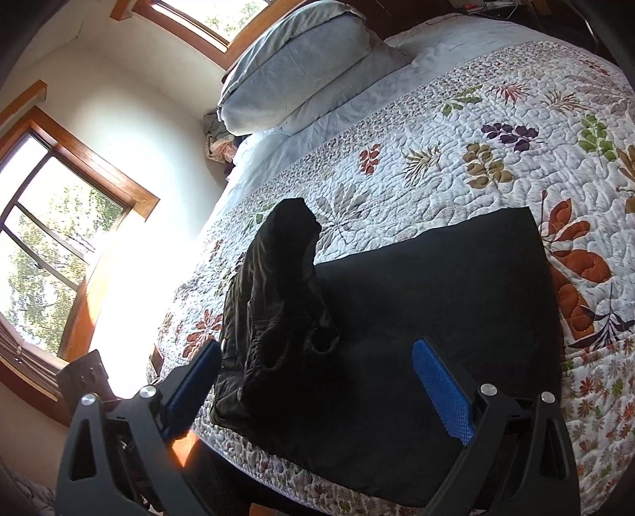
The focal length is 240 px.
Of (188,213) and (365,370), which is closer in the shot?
(365,370)

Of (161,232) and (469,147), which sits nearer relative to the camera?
(469,147)

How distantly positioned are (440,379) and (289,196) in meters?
0.61

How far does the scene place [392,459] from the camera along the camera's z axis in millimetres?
113

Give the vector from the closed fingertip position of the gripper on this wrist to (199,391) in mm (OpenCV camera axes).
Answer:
(-49, 13, -47)

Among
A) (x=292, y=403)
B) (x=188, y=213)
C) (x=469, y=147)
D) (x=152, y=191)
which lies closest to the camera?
(x=292, y=403)

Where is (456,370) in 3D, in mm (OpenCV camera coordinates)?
(54, 39, 78)

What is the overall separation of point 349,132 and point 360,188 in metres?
0.29

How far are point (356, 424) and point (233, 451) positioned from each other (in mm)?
288

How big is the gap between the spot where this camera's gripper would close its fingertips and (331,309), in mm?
79

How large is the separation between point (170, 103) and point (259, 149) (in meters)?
1.62

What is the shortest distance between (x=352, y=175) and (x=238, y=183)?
823 millimetres

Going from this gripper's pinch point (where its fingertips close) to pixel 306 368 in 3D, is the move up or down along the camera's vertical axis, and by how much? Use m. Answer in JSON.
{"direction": "down", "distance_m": 0.038}

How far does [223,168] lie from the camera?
197.2 cm

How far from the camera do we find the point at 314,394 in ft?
0.58

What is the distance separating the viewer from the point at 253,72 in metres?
0.70

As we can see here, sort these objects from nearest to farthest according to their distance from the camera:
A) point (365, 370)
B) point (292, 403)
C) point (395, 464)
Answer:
point (395, 464) < point (365, 370) < point (292, 403)

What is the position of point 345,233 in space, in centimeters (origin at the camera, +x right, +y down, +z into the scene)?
(4.3, -5.8, 37.3)

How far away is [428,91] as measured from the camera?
1.342 ft

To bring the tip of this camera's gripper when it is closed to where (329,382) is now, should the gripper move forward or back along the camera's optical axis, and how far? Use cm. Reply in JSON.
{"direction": "forward", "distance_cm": 4.4}

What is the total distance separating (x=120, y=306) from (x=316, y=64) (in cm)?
160.2

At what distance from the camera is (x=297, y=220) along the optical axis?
19.3cm

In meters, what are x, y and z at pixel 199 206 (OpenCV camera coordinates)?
(-0.943, -0.510, 1.728)

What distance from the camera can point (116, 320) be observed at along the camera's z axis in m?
1.07

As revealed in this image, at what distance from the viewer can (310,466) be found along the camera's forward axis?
0.480ft

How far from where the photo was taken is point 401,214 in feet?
0.99

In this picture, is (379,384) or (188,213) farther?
(188,213)
